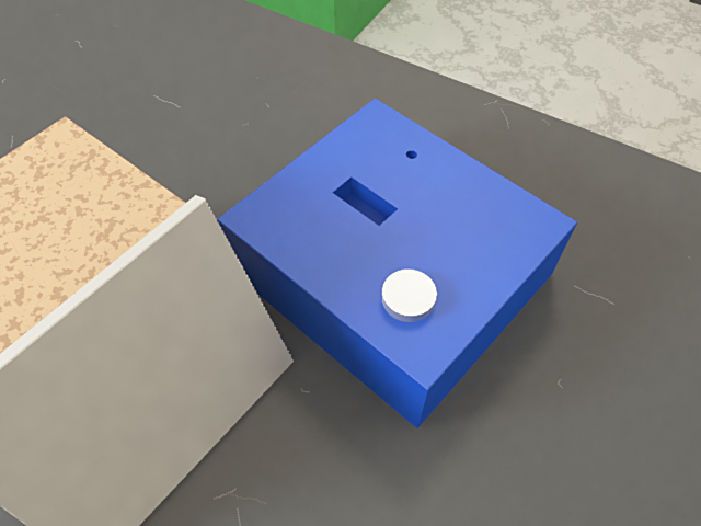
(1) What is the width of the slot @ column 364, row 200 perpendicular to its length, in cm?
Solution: 1.6
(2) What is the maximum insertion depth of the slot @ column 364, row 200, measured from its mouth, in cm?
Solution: 1.4
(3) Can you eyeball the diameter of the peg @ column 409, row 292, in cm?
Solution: 2.6
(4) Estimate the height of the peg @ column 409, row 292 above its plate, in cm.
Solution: 0.6
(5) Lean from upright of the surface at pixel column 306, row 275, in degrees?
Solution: 90
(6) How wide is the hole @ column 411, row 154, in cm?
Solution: 0.6
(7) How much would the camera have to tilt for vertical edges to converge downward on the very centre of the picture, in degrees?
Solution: 34
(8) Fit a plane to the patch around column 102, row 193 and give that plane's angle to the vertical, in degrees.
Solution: 90
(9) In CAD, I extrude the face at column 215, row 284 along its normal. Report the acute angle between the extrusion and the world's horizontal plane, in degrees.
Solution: 21
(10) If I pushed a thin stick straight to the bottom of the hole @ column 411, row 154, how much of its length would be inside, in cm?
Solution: 0.5
